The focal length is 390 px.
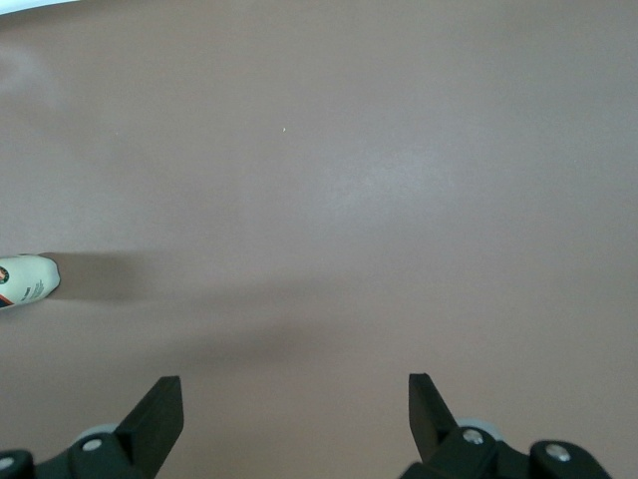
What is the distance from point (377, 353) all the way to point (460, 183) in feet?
0.976

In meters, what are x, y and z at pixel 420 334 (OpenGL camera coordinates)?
(0.156, -0.148, -0.609)

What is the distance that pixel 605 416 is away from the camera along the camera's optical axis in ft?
2.002

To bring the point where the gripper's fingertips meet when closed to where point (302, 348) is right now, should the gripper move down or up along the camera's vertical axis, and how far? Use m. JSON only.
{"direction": "down", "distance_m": 0.111}

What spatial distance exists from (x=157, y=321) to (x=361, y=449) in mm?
387

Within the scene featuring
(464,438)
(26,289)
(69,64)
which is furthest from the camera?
(69,64)

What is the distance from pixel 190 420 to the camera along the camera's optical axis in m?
0.620

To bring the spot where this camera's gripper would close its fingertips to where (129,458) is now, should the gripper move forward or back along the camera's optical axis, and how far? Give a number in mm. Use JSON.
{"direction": "back", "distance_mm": 51}

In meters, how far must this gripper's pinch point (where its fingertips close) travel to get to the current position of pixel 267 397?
0.497

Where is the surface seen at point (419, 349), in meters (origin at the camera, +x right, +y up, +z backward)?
(0.155, -0.172, -0.610)

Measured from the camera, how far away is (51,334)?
61.8 centimetres

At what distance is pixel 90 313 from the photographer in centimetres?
61.6

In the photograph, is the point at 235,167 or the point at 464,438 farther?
the point at 235,167

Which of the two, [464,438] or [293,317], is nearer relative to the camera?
[464,438]

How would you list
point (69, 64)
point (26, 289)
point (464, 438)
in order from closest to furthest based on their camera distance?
point (464, 438) → point (26, 289) → point (69, 64)

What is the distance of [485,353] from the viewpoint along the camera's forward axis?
0.609 meters

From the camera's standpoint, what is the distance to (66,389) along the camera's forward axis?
62.1 centimetres

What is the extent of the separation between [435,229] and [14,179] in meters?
0.671

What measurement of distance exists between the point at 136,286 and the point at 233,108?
0.322 m

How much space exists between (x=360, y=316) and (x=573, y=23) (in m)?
0.559

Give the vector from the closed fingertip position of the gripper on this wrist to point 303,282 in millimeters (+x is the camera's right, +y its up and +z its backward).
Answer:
(-17, -6, -445)

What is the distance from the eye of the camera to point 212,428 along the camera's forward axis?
62.0cm

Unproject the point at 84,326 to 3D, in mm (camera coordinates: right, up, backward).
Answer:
(-382, -138, -617)

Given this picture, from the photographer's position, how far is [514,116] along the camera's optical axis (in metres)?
0.594

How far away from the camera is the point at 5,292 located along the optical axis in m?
0.507

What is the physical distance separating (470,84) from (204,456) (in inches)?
28.60
